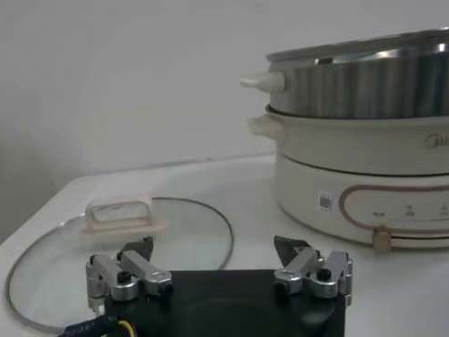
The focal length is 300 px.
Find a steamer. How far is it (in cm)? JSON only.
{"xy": [378, 183], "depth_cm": 30.0}
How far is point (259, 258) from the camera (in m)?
0.35
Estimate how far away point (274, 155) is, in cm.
71.2
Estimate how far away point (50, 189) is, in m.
0.76
